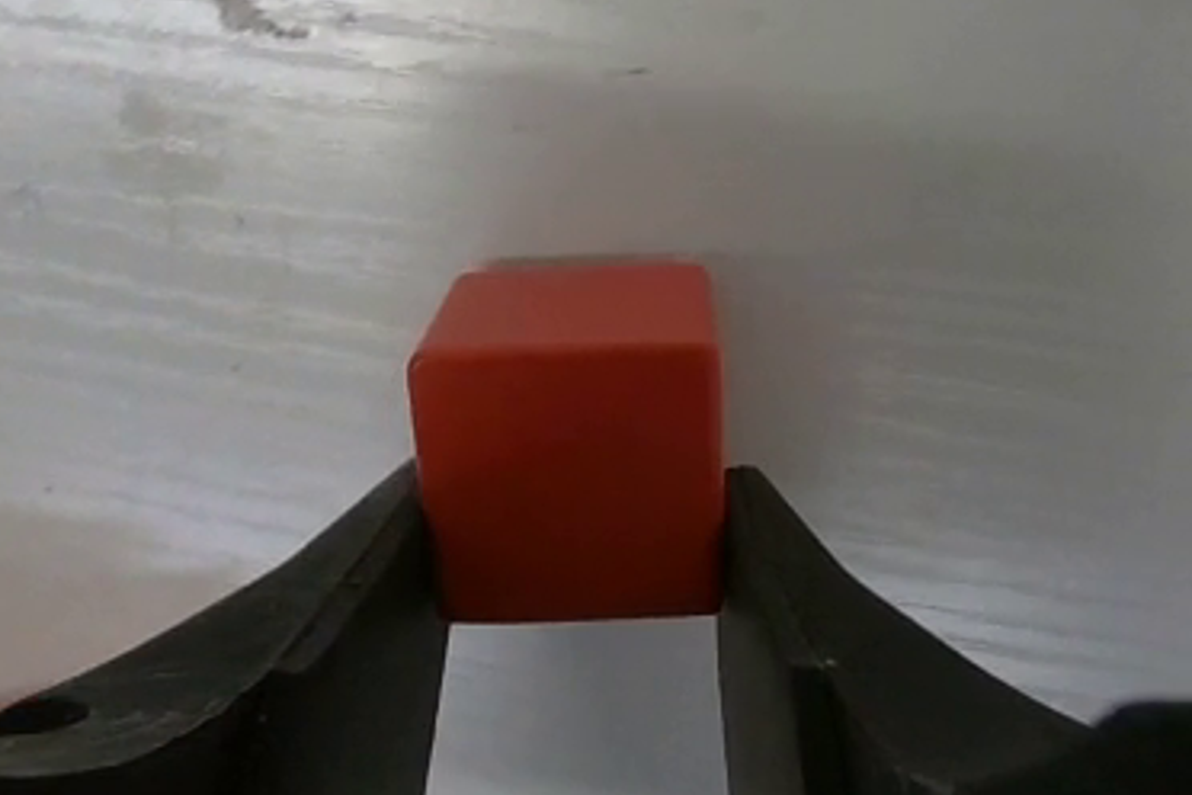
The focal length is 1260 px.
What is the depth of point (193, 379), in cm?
15.6
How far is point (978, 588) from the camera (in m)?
0.162
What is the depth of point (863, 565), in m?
0.161
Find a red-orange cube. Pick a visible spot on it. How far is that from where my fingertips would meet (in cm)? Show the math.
Where the fingertips would meet: at (581, 495), depth ≈ 14.9 cm
Red-orange cube: at (568, 434), depth ≈ 12.5 cm
Ahead = object depth - fingertip depth = 12.5 - 14.9 = -2.4 cm
Right of the fingertips ≈ 0.0 cm
Down from the fingertips ≈ -0.9 cm
Distance = √(ahead² + right² + down²) = √((-2.4)² + 0.0² + (-0.9)²) = 2.6 cm
